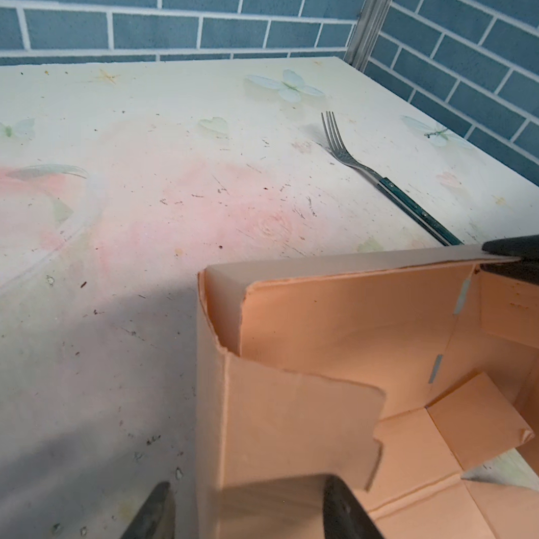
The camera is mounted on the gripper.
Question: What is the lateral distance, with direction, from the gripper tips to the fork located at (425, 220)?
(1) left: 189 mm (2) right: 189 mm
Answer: (2)

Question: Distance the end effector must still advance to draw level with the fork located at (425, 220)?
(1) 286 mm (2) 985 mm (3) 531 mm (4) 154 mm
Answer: (1)

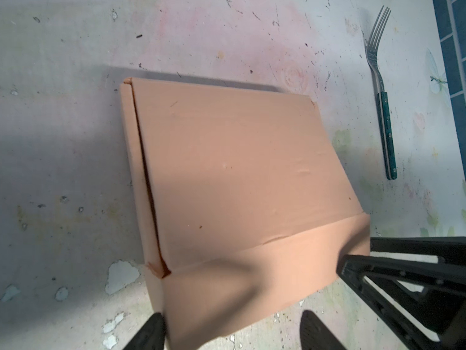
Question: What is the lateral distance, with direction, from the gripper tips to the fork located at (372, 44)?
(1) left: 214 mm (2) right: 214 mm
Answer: (2)

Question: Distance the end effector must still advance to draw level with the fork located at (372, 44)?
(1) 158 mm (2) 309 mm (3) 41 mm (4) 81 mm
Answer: (2)

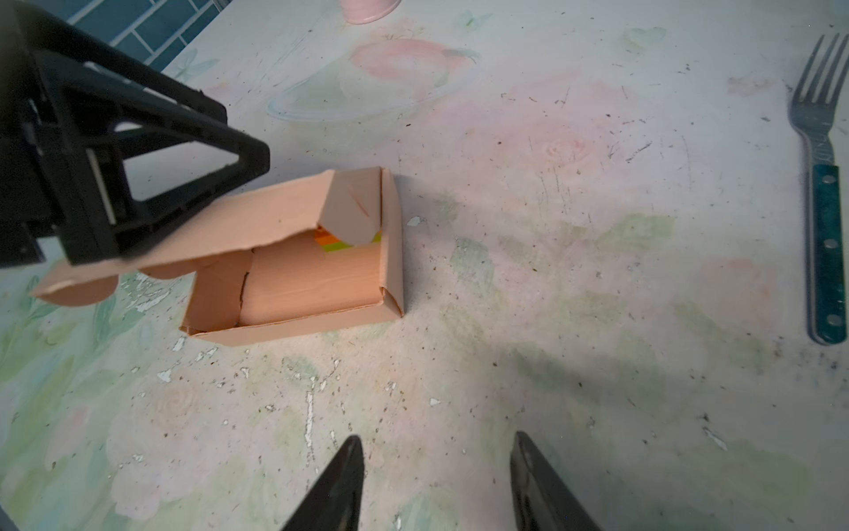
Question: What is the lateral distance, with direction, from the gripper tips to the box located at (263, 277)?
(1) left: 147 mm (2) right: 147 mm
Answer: (1)

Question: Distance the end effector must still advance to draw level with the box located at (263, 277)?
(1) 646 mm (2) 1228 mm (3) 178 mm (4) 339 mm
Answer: (3)

